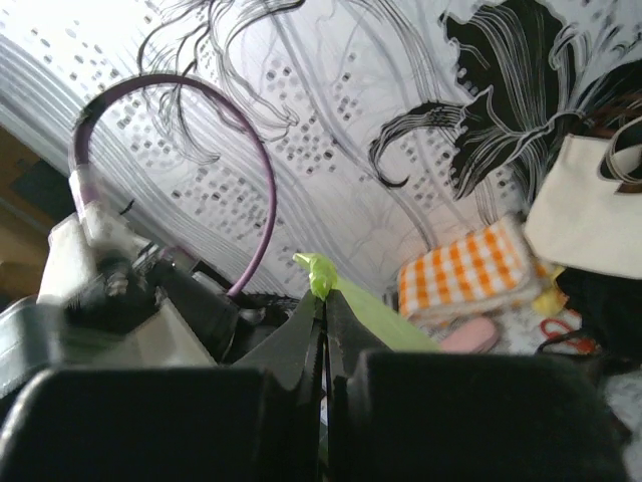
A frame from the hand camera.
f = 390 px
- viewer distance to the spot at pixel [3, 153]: 286.7 centimetres.
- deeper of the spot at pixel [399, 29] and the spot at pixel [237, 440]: The spot at pixel [399, 29].
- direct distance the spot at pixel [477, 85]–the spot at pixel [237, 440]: 68.9 centimetres.
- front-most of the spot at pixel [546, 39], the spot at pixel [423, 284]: The spot at pixel [546, 39].
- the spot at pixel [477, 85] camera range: 61.2 centimetres.
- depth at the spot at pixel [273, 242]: 84.2 centimetres.
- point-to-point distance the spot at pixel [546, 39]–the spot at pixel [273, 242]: 59.3 centimetres.
